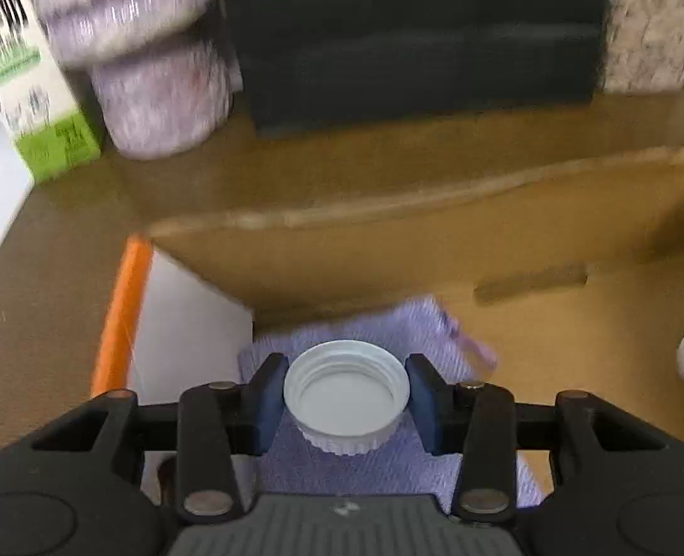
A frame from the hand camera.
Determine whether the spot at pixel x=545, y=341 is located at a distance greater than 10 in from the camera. Nope.
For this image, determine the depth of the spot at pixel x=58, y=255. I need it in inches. 11.4 in from the camera.
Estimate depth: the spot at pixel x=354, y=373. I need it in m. Somewhere near 0.134 m.
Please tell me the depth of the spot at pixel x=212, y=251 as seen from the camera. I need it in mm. About 184 mm.
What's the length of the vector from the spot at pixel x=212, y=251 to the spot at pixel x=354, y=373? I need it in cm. Straight line: 8.4 cm.
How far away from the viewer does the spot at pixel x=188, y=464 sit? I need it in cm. The depth is 7.1 cm.
